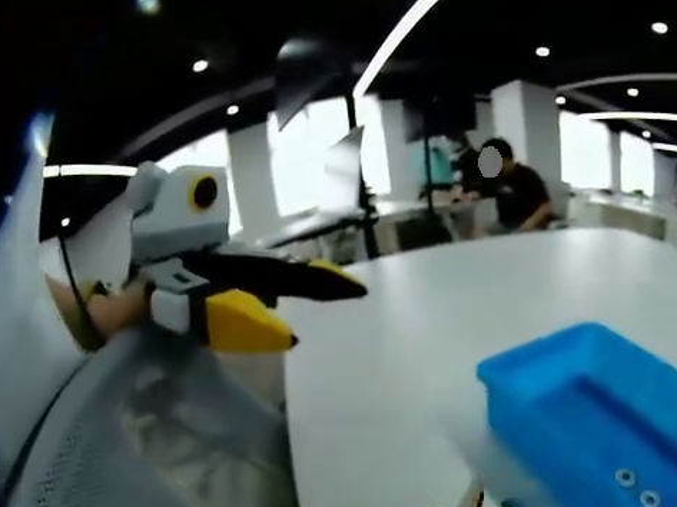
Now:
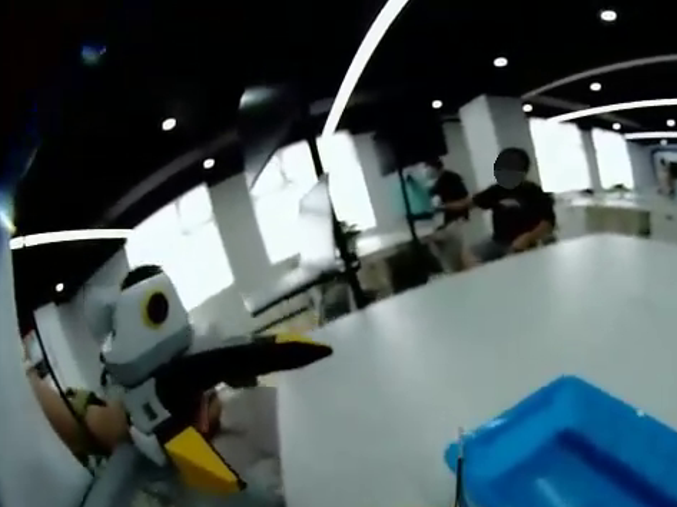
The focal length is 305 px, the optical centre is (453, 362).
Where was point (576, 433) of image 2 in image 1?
[592, 380]
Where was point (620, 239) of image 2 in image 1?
[634, 236]
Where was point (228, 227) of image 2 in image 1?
[242, 174]
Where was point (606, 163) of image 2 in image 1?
[629, 168]
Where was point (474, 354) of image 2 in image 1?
[492, 305]
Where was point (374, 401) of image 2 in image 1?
[389, 334]
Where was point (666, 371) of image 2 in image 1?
[674, 347]
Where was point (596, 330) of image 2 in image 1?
[609, 303]
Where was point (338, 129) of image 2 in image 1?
[367, 93]
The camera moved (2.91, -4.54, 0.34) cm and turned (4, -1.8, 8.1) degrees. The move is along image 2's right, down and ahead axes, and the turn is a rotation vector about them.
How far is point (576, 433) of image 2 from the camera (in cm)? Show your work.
Match in image 1: (592, 380)
Lens distortion: too large to triangulate
Depth by eye: about 24.1 cm
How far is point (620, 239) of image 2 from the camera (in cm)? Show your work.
Match in image 1: (634, 236)
Lens distortion: too large to triangulate
Depth by eye: about 89.3 cm
